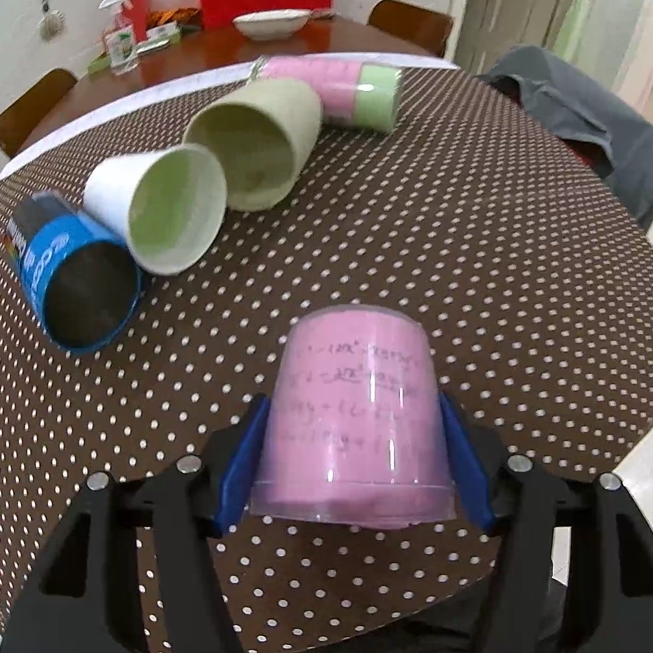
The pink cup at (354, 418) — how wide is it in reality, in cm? ~5.4 cm
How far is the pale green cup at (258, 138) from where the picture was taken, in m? ~0.195 m
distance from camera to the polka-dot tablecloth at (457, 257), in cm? ~20.6 cm
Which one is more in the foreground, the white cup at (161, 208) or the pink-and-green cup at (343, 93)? the white cup
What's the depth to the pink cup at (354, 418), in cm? ~8.5 cm
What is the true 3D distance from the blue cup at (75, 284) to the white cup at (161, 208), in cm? ~6.8 cm
